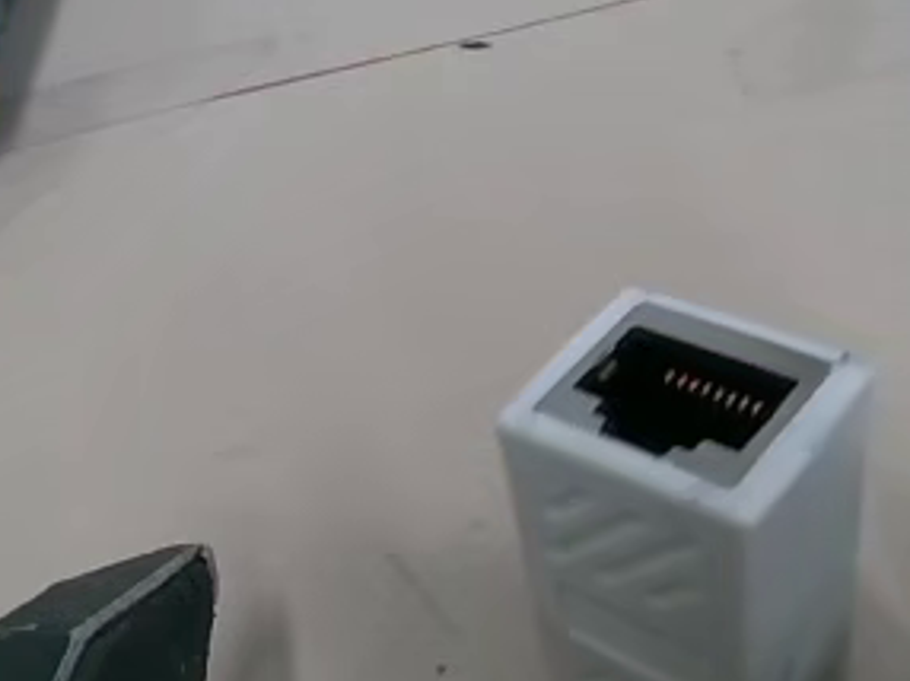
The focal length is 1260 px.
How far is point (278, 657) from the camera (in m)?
0.112
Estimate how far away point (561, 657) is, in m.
0.096
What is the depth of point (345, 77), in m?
0.186
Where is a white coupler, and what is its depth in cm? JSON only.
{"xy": [692, 536], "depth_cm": 8.1}
